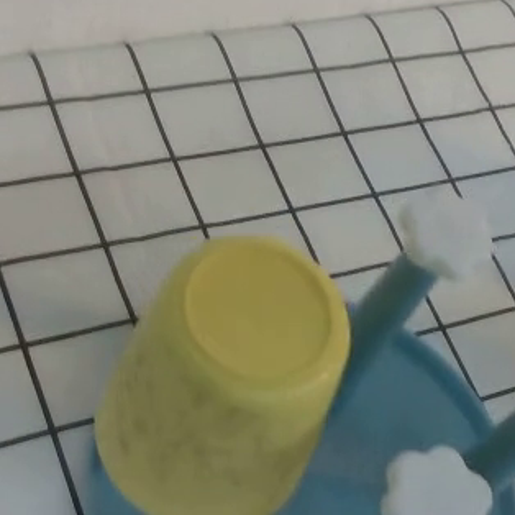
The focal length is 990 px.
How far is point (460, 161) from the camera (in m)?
0.557
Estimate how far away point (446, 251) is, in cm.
33.8
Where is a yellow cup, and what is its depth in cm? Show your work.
Pixel: (209, 422)
Edges: (132, 342), (322, 427)
Span in the image = √((322 − 132)² + (427 − 342)²) = 208 px
True span ≈ 6.7 cm
Depth = focal length × true span / span in the image = 990 × 6.7 / 208 = 31.9 cm
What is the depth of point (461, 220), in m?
0.345
